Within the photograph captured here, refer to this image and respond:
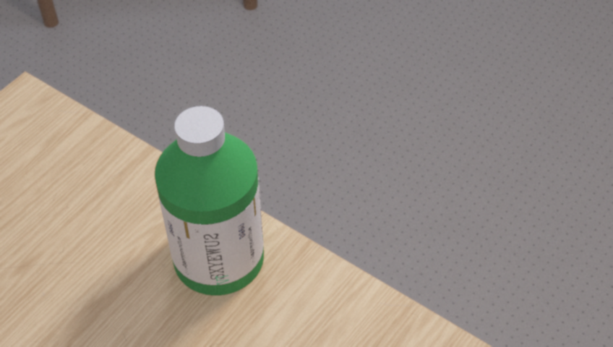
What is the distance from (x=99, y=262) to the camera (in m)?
0.696

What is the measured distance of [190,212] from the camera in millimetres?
600

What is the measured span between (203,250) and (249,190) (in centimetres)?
5.7

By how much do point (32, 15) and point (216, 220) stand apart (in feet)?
4.375

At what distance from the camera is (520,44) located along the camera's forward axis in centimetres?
174.7

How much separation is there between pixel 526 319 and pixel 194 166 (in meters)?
0.916

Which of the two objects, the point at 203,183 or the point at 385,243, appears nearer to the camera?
the point at 203,183

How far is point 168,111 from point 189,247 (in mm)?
1043

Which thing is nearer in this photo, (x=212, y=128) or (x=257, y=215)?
(x=212, y=128)

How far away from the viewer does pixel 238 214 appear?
61.3 cm

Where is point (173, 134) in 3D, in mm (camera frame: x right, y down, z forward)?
(-227, -66, 1618)

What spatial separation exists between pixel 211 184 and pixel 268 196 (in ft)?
3.088

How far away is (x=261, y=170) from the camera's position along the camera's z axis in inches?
61.71

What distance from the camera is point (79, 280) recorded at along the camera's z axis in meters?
0.686

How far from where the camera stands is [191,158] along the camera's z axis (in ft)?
1.930

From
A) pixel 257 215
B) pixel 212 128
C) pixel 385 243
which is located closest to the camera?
pixel 212 128

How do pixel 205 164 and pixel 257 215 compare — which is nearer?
pixel 205 164

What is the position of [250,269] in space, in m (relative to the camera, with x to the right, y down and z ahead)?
(-0.040, 0.068, 0.670)

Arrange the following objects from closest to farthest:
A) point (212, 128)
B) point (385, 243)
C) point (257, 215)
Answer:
point (212, 128)
point (257, 215)
point (385, 243)

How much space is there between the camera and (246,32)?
1775 millimetres

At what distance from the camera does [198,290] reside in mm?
676

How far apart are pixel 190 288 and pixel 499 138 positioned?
3.354 ft

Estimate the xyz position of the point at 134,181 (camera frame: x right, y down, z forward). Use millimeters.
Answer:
(-136, 6, 743)
